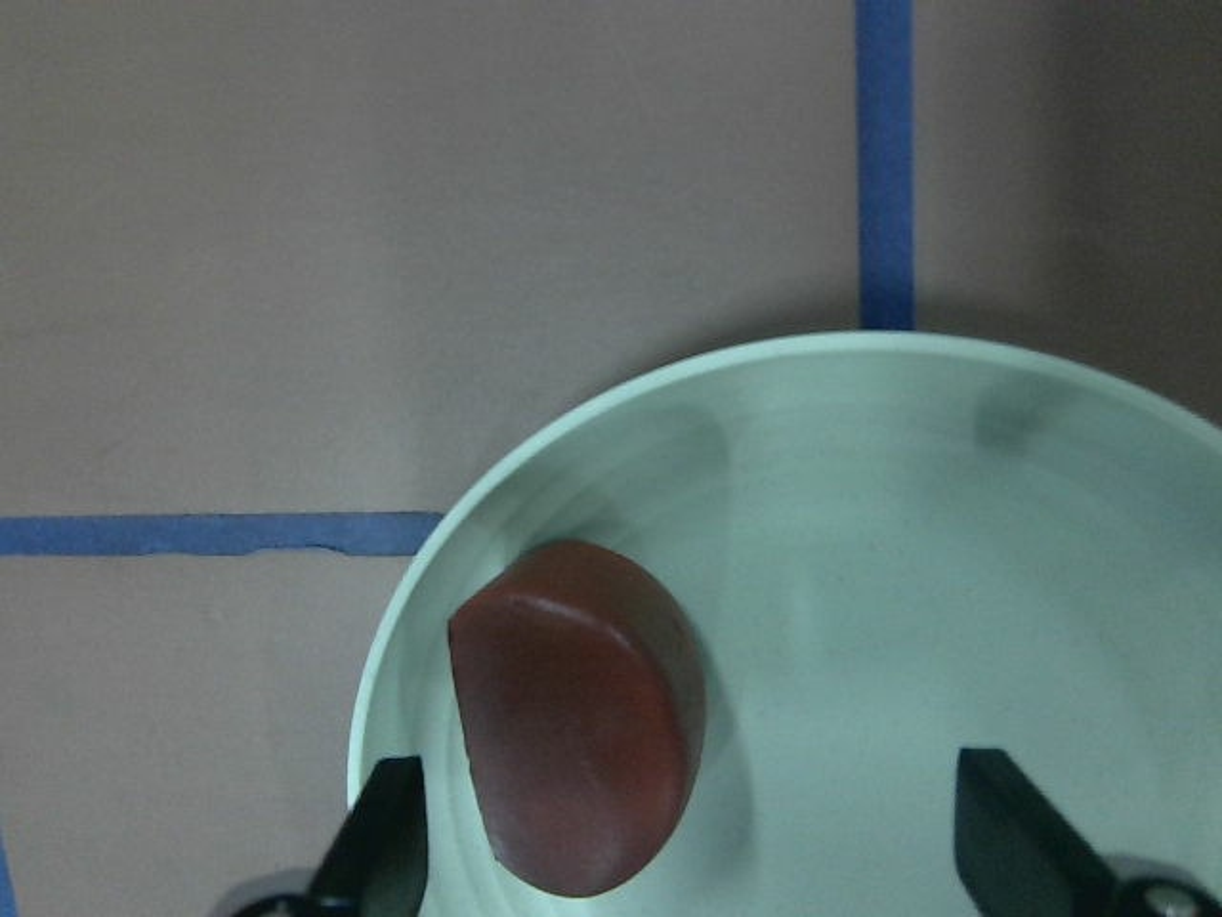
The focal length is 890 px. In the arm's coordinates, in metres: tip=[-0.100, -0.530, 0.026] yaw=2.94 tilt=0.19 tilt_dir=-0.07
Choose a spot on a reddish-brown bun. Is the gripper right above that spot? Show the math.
Reddish-brown bun: pixel (573, 736)
Spot straight below the gripper: (684, 779)
Error right in the picture ≈ -0.018 m
Error up in the picture ≈ 0.011 m
Picture right, in the arm's axes = (cos(yaw), sin(yaw)) = (cos(2.94), sin(2.94)) = (-0.980, 0.200)
Picture up, in the arm's axes = (-sin(yaw), cos(yaw)) = (-0.200, -0.980)
Move = error right · picture right + error up · picture up = -0.018 · (-0.980, 0.200) + 0.011 · (-0.200, -0.980) = (0.015, -0.014) m
Target = tip + move = (-0.100, -0.530) + (0.015, -0.014) = (-0.085, -0.544) m
Length of the move = √(0.015² + (-0.014)²) = 0.021 m
Lined up (within 0.02 m)? 0.021 ≥ 0.02, so no
